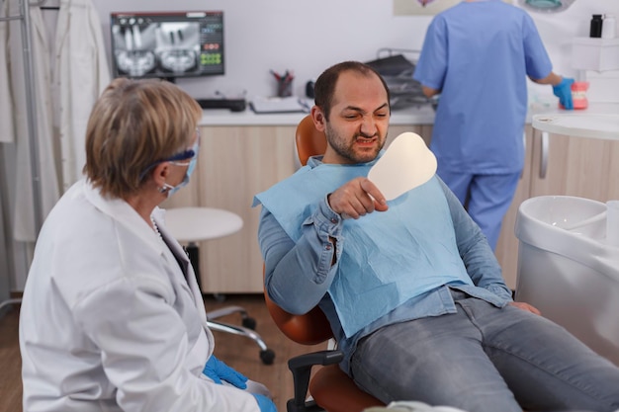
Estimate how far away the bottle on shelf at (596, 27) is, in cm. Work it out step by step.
Opposite edges: (597, 13), (595, 38)
True size ≈ 10.2 cm
Apparent size = √((597 − 595)² + (38 − 13)²) = 25 px
Focal length ≈ 800 px
Depth = focal length × true size / apparent size = 800 × 10.2 / 25 = 326.4 cm
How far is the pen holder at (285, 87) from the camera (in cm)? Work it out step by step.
Opposite edges: (284, 79), (284, 97)
True size ≈ 7.9 cm
Apparent size = 97 − 79 = 18 px
Depth = focal length × true size / apparent size = 800 × 7.9 / 18 = 351.1 cm
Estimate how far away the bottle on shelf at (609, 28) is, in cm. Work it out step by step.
Opposite edges: (609, 14), (608, 38)
True size ≈ 9.9 cm
Apparent size = √((609 − 608)² + (38 − 14)²) = 24 px
Depth = focal length × true size / apparent size = 800 × 9.9 / 24 = 330.0 cm
